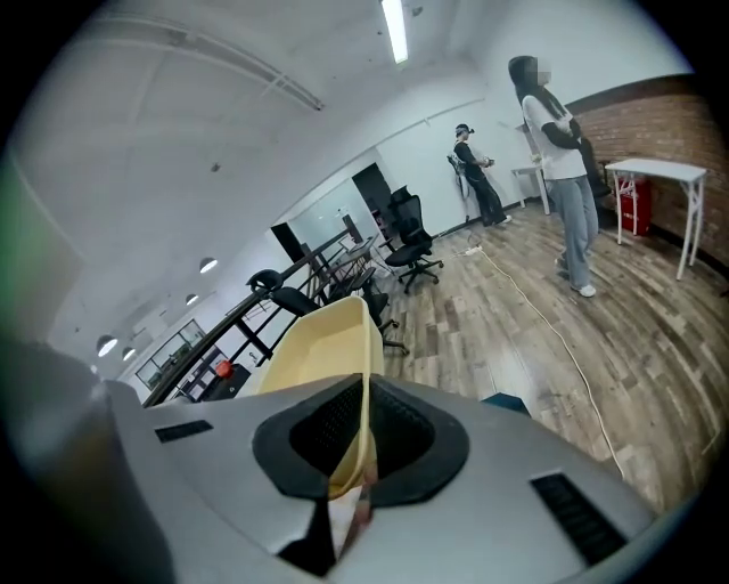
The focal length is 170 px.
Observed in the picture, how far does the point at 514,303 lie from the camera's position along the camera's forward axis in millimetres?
1120

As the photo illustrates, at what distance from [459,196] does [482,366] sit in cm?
311.5

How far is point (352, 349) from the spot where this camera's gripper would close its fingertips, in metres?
0.064

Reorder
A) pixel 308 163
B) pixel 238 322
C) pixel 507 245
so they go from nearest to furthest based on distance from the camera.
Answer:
pixel 238 322
pixel 507 245
pixel 308 163

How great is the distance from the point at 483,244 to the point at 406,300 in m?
1.411

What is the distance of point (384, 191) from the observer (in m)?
4.700

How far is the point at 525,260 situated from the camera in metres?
1.405

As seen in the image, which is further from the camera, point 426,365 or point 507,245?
point 507,245

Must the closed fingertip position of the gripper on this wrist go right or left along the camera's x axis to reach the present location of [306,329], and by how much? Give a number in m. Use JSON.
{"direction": "left", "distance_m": 0.064}

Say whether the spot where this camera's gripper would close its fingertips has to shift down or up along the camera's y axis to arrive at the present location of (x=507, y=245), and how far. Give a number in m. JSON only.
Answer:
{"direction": "up", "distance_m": 0.591}

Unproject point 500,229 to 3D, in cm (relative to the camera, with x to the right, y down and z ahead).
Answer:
(206.9, -91.6, 221.8)

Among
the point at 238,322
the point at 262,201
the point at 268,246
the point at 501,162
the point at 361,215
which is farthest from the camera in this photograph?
the point at 361,215

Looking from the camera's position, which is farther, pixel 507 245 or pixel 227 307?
pixel 227 307

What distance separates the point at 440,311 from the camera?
60.40 inches

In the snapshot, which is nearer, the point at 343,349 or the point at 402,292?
the point at 343,349

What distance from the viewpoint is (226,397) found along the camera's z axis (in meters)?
0.537

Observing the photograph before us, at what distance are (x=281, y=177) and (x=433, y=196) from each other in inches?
124.74

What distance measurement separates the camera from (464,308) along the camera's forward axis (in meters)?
1.402

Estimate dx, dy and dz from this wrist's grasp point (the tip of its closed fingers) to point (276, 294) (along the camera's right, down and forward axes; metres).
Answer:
(-0.504, -0.018, 0.788)

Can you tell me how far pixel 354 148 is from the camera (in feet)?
8.921

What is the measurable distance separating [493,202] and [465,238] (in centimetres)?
85.0

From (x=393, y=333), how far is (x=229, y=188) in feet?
15.416

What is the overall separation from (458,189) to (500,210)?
865mm

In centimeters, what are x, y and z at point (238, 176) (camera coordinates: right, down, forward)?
(-294.8, -256.7, 296.8)

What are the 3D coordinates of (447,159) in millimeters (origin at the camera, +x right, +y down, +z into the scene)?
(1448, -2365, 2547)

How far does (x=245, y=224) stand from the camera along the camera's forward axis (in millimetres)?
3681

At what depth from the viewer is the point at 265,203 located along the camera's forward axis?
11.232ft
